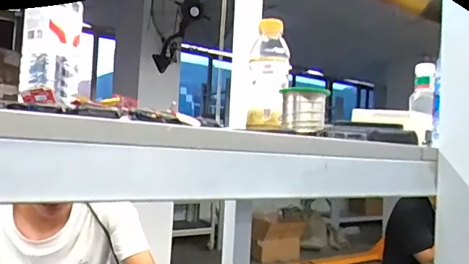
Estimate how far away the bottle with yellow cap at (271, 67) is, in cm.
71.9
